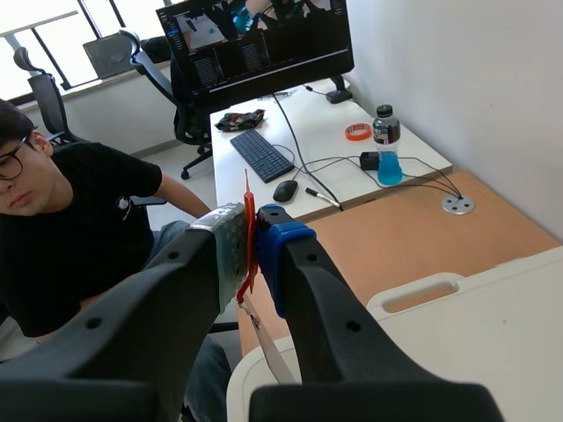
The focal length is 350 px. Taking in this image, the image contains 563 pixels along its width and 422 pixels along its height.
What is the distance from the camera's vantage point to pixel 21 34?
2.75 metres

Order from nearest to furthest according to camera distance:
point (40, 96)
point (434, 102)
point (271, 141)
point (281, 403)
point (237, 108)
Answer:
point (281, 403)
point (434, 102)
point (271, 141)
point (237, 108)
point (40, 96)

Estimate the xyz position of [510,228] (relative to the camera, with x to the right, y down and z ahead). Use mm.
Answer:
(511, 43, 777)

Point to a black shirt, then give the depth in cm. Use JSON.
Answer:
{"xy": [79, 229], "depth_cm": 85.1}

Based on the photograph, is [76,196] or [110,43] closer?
[76,196]

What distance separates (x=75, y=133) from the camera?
10.312ft

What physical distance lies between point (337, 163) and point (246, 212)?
3.408 ft

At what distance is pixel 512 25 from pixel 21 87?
11.955 ft

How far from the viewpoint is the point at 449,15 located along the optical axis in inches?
32.46

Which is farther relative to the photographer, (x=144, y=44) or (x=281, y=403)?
(x=144, y=44)

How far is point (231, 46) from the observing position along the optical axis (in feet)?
3.90

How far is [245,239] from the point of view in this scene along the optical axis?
12.5 cm

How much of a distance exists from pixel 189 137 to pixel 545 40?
2.40 m

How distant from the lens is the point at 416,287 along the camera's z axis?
18.66 inches

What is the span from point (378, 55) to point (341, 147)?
0.39 meters

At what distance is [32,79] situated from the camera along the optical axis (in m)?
2.52

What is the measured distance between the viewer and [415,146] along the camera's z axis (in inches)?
43.43

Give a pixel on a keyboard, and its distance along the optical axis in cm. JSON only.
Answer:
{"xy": [262, 156], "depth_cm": 127.0}

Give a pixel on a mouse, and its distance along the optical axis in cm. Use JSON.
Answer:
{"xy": [285, 190], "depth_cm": 105.6}

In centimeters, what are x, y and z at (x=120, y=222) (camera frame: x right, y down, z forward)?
(-46.7, 3.9, 96.7)

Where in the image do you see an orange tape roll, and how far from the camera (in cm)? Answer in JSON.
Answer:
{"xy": [356, 132], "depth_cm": 124.1}
